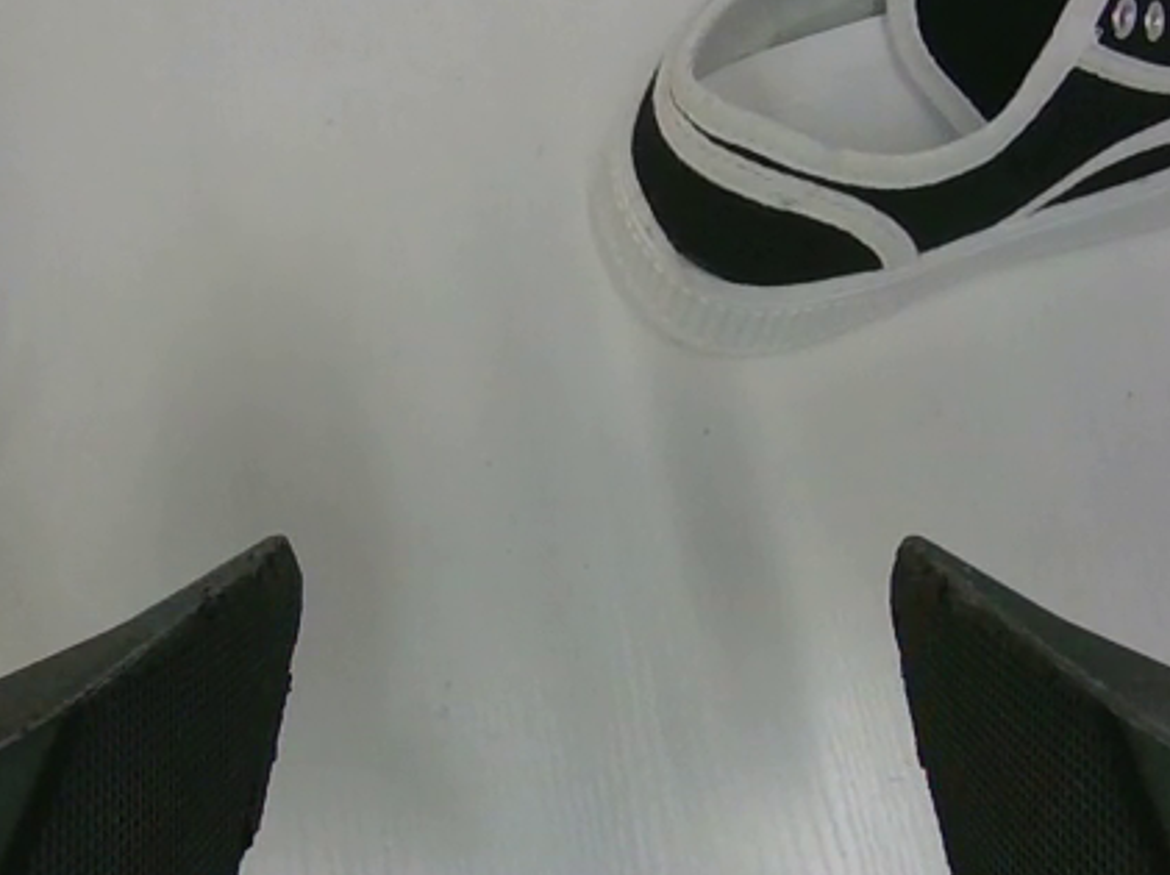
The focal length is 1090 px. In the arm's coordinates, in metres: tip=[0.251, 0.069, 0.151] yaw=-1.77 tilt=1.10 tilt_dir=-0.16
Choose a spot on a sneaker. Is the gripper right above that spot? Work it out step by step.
Sneaker: at (832, 231)
Spot straight below the gripper: (638, 615)
Error right in the picture ≈ 0.046 m
Error up in the picture ≈ 0.079 m
Picture right, in the arm's axes = (cos(yaw), sin(yaw)) = (cos(-1.77), sin(-1.77)) = (-0.198, -0.980)
Picture up, in the arm's axes = (-sin(yaw), cos(yaw)) = (0.980, -0.198)
Move = error right × picture right + error up × picture up = 0.046 × (-0.198, -0.980) + 0.079 × (0.980, -0.198) = (0.068, -0.061) m
Target = tip + move = (0.251, 0.069) + (0.068, -0.061) = (0.319, 0.008) m
Length of the move = √(0.068² + (-0.061)²) = 0.091 m
Lined up (within 0.02 m)? 0.091 ≥ 0.02, so no
